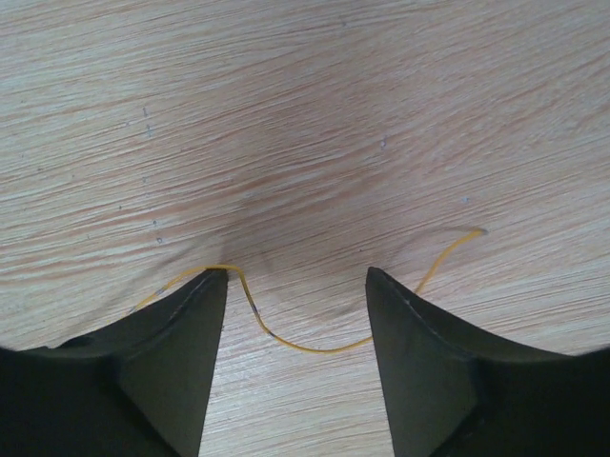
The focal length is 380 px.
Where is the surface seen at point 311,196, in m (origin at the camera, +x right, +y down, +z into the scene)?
(0.007, -0.011, 0.148)

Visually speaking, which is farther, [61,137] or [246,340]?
[246,340]

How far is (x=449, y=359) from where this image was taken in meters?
0.07

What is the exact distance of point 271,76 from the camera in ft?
0.45

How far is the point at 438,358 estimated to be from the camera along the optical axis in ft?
0.23

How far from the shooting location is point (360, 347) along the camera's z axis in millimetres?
165

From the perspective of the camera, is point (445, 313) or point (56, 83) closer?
point (445, 313)

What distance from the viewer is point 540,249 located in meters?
0.16

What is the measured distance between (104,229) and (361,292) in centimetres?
10.8

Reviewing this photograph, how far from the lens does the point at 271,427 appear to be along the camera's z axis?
175 millimetres

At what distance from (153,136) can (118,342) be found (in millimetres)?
91

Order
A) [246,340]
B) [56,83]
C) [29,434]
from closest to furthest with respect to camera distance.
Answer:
[29,434], [56,83], [246,340]

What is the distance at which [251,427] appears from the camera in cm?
17.4

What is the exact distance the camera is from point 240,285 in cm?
15.6

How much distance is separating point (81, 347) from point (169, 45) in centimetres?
11.0

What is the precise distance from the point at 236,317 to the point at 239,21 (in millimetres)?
116

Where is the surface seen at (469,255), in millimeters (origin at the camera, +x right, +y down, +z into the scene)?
(75, 13, 156)
